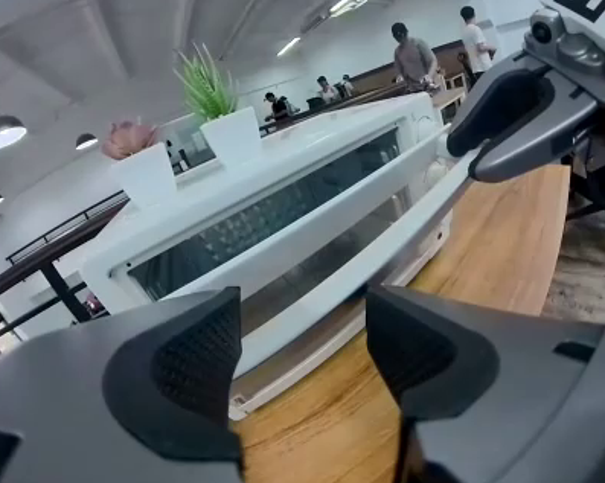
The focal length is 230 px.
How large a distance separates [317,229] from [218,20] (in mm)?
4980

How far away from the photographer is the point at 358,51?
12.626ft

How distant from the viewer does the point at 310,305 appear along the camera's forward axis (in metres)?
0.105

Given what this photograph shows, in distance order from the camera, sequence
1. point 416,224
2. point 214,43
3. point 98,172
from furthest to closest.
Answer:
1. point 98,172
2. point 214,43
3. point 416,224

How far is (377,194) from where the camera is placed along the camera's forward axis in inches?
5.26

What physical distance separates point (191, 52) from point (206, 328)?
18.661ft

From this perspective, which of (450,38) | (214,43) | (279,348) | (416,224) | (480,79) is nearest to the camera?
(279,348)

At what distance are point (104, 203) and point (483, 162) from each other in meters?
6.329

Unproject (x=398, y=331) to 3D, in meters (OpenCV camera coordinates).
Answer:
(0.031, 0.031, 0.074)

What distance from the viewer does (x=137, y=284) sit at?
16.3cm

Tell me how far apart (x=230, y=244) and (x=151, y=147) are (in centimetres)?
29.3

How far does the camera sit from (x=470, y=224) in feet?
1.306

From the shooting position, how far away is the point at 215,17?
2.660 meters

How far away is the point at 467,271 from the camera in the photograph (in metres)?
0.329

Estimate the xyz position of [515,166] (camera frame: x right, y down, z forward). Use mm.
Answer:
(141, -40, 112)

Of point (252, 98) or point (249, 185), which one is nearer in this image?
point (249, 185)

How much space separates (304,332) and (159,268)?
0.651 feet

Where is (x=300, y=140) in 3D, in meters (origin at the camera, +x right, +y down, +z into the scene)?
(-0.002, -0.100, 0.213)

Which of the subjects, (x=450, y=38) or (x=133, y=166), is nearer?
(x=133, y=166)

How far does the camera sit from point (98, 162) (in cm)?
390.6

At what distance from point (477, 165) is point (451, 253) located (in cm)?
28.7

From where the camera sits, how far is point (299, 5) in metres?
2.945

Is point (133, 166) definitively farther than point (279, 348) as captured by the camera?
Yes
